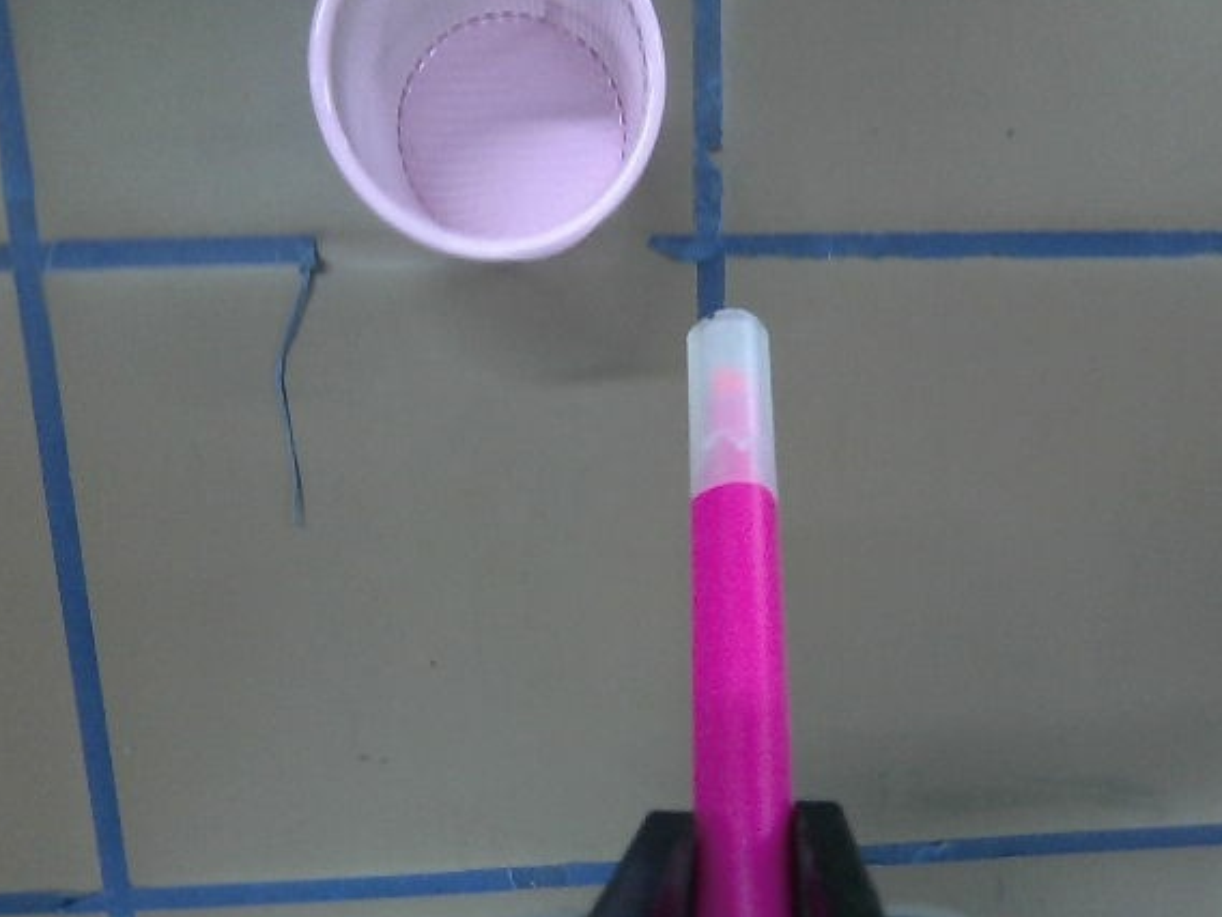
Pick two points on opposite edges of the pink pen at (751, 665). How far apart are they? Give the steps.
Physical size ≈ 1.5 cm
Edges: (694, 666), (785, 665)
Apparent size = √((785 − 694)² + (666 − 665)²) = 91 px
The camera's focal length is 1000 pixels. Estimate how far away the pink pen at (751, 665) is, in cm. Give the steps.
Distance = focal length × physical size / apparent size = 1000 × 1.5 / 91 = 16.5 cm
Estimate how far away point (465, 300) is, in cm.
36.0
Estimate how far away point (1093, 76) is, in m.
0.36
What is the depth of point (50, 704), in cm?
38.0
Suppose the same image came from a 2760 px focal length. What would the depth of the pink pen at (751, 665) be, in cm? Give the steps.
Distance = focal length × physical size / apparent size = 2760 × 1.5 / 91 = 45.5 cm
